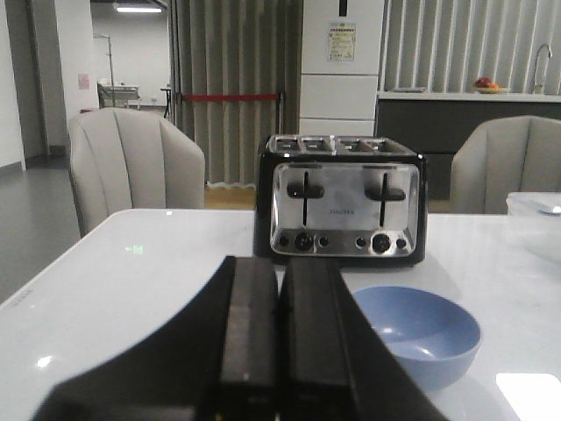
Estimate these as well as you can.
Tell me the distance from the camera to pixel (x=519, y=369). In inches, please. Digits only. -> 17.2
Is the camera more than 30 in away from pixel (x=508, y=396)? -> No.
Between pixel (x=505, y=263) and pixel (x=173, y=196), which is at greater depth? -> pixel (x=173, y=196)
what is distance between pixel (x=505, y=263) and pixel (x=189, y=196)
In inches, please. Digits only. -> 44.9
Depth reading at pixel (x=185, y=373), in inches? Digits only. -> 2.7
Which one is farther, camera-wise: pixel (x=330, y=62) or pixel (x=189, y=196)? -> pixel (x=330, y=62)
